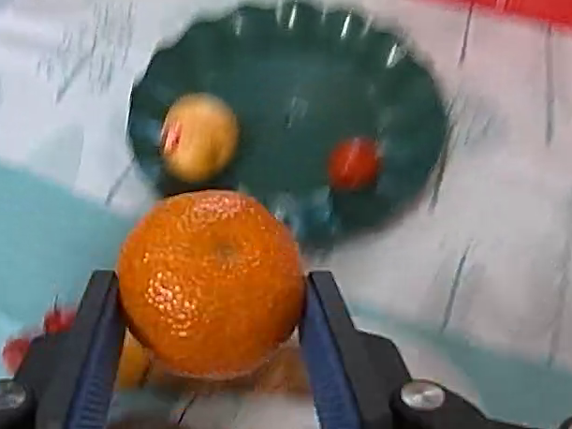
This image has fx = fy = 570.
Which has the lower depth value, the dark green scalloped plate or the orange at (211, 268)?
=> the orange
In this image, is the orange at (211, 268) narrower than 0.051 meters?
=> yes
Need depth of the tomato at (357, 157) from the camera. [meters]
=> 0.386 meters
